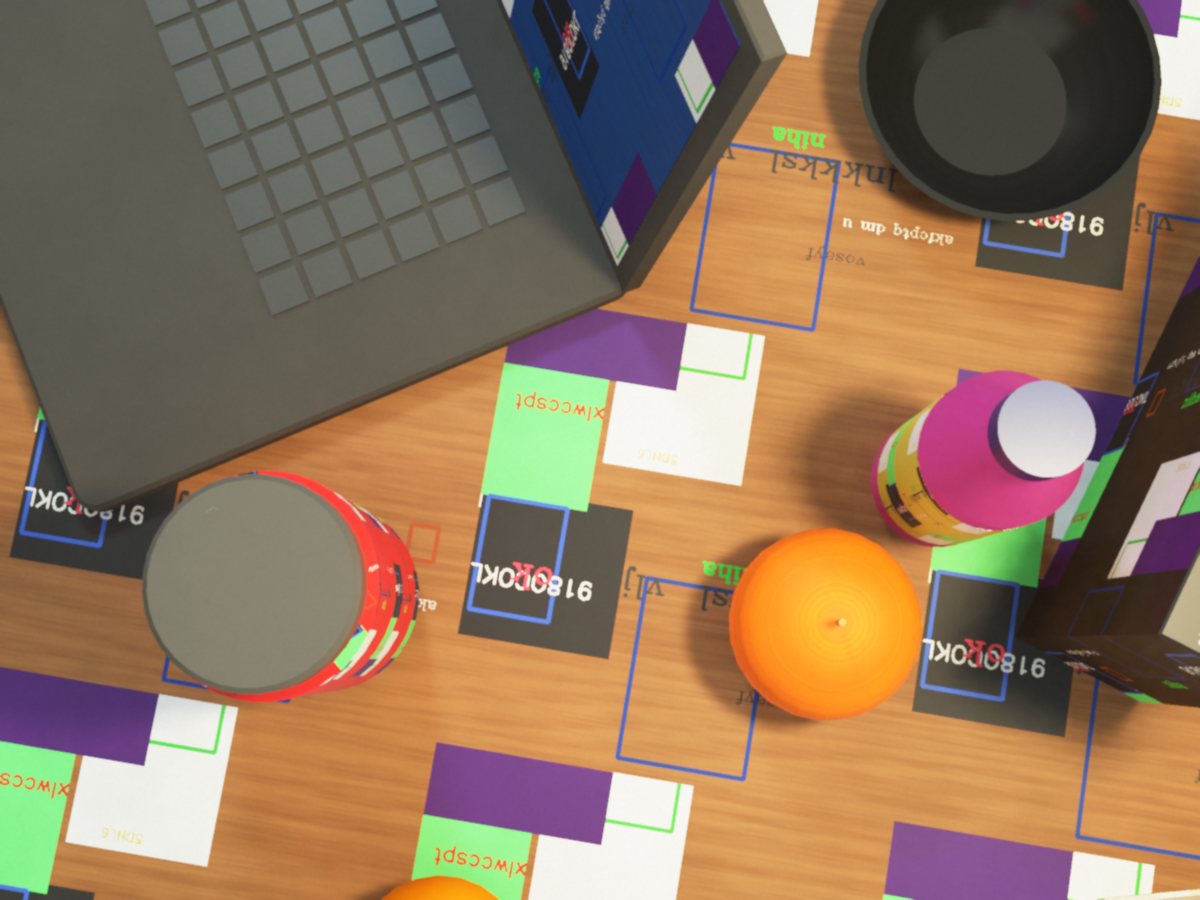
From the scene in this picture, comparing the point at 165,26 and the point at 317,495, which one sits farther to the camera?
the point at 165,26

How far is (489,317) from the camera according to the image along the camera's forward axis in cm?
62.6

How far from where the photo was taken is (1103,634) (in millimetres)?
513

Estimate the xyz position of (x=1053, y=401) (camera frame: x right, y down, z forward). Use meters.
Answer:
(0.140, -0.015, 0.476)

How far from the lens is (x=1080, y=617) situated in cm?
54.8

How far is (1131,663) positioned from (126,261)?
41.7cm

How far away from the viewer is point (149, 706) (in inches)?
24.36

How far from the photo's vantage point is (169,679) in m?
0.62

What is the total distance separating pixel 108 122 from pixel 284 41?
0.08 metres

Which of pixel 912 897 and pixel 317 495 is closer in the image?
pixel 317 495

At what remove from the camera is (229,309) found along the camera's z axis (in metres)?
0.63

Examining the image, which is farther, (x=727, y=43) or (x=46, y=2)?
(x=46, y=2)

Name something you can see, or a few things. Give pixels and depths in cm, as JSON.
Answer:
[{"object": "bottle", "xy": [983, 459], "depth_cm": 49.6}]

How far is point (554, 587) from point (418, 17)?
9.55 inches

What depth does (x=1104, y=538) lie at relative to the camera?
1.864 feet

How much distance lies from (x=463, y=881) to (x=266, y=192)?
285mm

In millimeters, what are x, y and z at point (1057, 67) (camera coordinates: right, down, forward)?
(192, -160, 648)

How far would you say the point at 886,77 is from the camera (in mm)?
635
